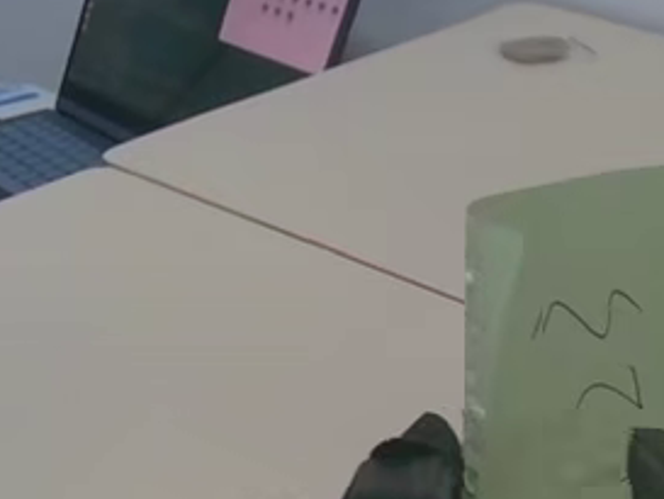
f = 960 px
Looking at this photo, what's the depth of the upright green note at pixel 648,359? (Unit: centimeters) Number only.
12.1
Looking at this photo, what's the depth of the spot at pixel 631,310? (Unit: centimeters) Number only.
12.0
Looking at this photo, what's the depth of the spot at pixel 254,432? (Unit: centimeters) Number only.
29.0
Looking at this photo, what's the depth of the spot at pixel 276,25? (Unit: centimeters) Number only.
79.6
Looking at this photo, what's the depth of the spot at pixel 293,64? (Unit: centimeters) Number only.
78.1
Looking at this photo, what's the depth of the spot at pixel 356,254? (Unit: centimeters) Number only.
39.5
